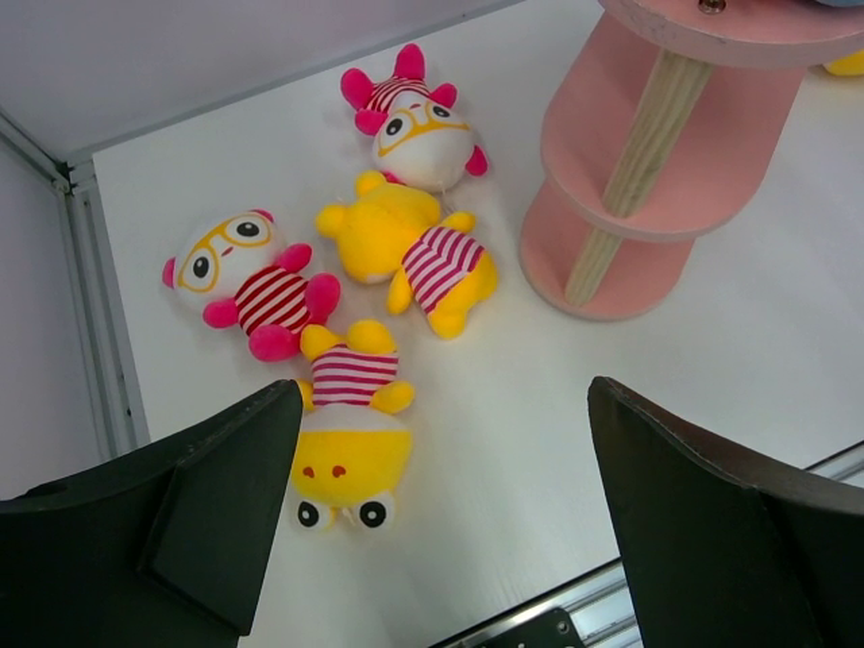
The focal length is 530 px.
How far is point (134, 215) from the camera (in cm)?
66.0
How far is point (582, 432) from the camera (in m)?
0.530
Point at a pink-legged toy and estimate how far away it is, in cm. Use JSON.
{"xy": [238, 276], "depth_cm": 53.4}
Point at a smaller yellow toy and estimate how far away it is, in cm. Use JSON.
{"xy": [392, 236], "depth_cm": 53.5}
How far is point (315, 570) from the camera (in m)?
0.497
